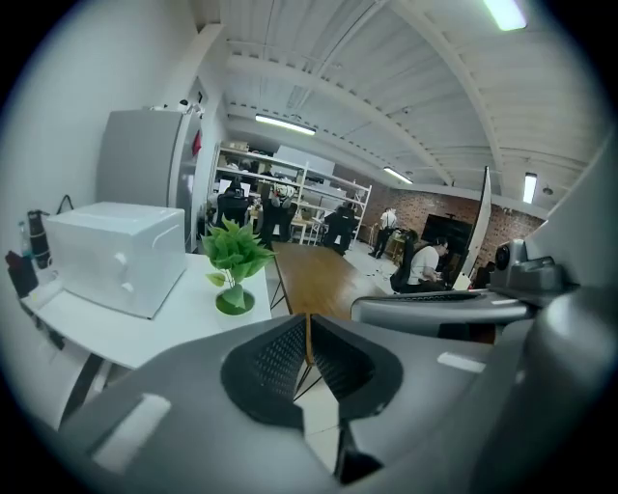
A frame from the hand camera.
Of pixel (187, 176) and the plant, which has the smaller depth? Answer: plant
